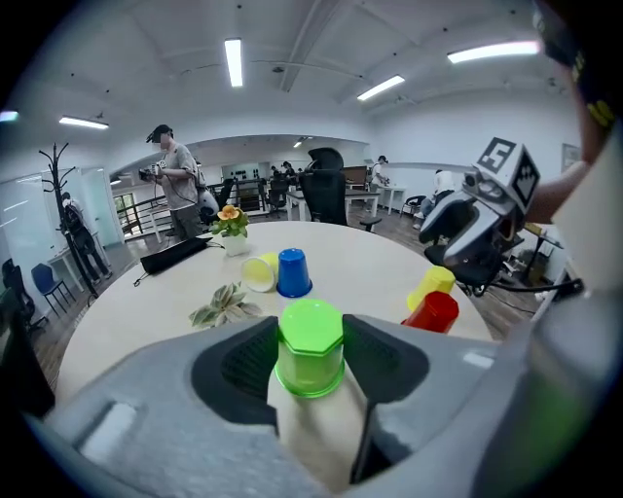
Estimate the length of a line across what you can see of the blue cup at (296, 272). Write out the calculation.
Actual size ≈ 5.3 cm
Edges: (278, 272), (308, 272)
Size in the image = 308 - 278 = 30 px
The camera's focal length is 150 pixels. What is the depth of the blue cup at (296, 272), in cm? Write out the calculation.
Depth = focal length * actual size / size in the image = 150 * 5.3 / 30 = 26.5 cm
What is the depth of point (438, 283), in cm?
18.1
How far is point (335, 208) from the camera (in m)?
1.031
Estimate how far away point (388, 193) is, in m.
3.892
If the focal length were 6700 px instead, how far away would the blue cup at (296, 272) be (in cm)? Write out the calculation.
Depth = focal length * actual size / size in the image = 6700 * 5.3 / 30 = 1183.7 cm
